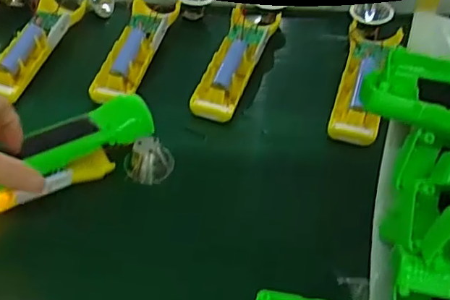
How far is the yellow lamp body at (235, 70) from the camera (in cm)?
54.5
